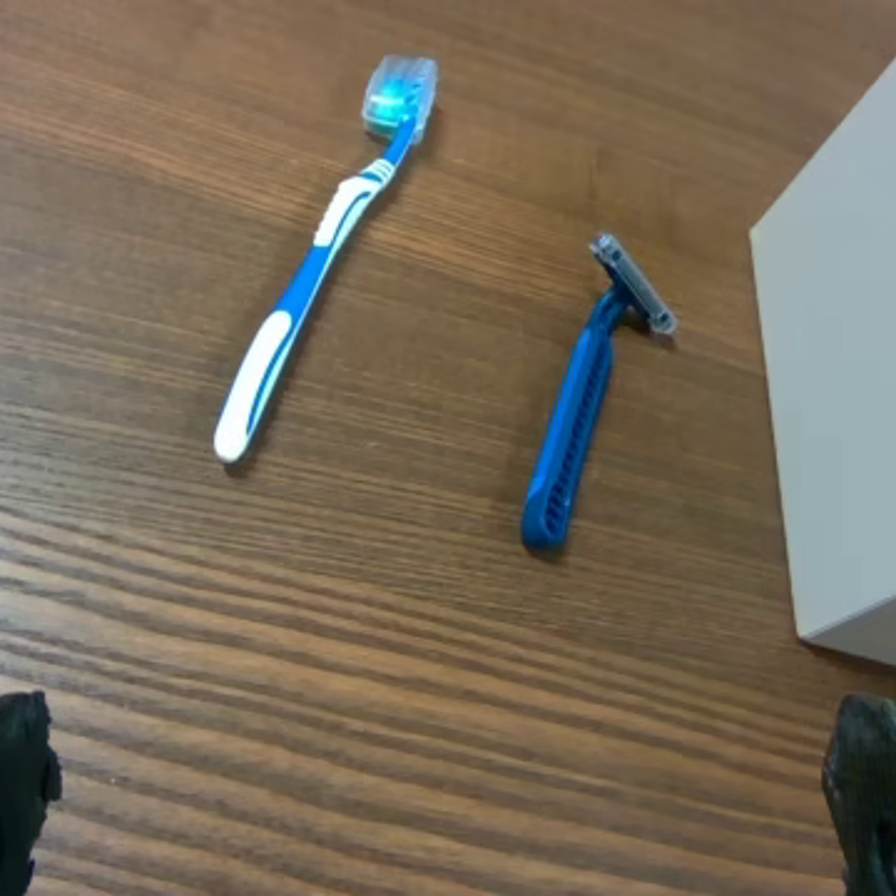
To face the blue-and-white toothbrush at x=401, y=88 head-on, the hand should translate 1.6 centimetres left and 6.1 centimetres up.
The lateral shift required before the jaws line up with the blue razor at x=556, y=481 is 3.3 centimetres right.
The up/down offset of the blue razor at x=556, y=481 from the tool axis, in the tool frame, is 3.8 centimetres down.
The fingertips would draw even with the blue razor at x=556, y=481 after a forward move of 13.3 centimetres.
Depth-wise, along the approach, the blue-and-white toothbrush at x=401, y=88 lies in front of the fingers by 25.9 centimetres.
